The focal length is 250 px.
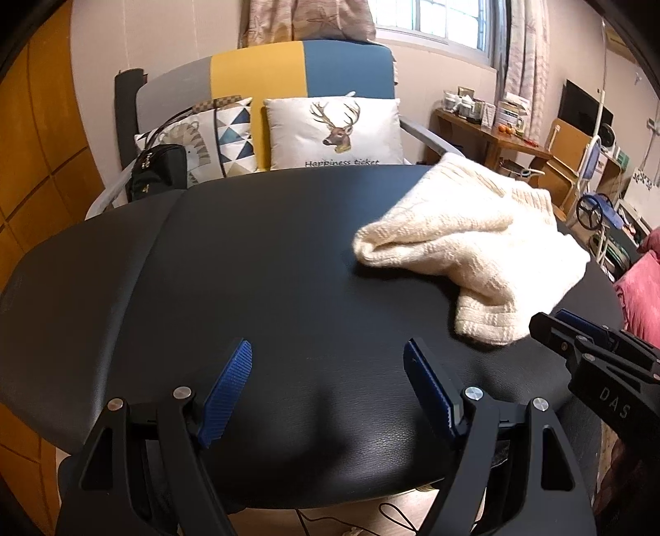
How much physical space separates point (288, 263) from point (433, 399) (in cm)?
23.5

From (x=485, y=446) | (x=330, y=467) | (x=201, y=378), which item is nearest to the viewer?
(x=485, y=446)

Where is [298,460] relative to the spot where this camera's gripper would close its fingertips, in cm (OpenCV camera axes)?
(-1.9, 9.8, 1.5)

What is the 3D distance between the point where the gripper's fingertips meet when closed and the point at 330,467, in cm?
10.1

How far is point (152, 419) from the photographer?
6.0 centimetres

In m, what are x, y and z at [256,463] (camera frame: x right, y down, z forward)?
(-0.050, 0.138, 0.143)

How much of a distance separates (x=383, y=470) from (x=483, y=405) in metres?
0.12

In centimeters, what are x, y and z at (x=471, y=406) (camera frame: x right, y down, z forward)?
(4.8, 4.3, 6.5)

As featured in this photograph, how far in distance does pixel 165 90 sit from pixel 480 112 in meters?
1.65

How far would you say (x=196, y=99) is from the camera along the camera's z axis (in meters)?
0.86

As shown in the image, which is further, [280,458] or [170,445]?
[280,458]

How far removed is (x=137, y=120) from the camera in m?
0.86

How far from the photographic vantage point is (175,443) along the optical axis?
0.05m

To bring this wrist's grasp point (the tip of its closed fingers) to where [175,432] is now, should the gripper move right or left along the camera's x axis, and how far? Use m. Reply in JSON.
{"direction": "left", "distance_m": 0.042}

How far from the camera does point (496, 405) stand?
0.06m

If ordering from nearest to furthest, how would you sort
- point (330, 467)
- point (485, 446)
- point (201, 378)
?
point (485, 446), point (201, 378), point (330, 467)

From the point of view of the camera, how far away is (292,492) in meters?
0.13

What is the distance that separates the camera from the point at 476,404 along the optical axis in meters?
0.06

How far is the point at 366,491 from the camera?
12.5 cm

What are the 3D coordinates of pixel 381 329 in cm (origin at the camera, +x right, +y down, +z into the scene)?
(5.1, 4.8, 22.0)

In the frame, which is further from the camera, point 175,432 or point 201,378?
point 201,378

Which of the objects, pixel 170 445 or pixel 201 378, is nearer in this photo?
pixel 170 445

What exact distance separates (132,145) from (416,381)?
1.57 m

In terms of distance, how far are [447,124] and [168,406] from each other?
162.3cm

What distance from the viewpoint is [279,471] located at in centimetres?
13.9

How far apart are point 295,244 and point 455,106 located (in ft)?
4.57
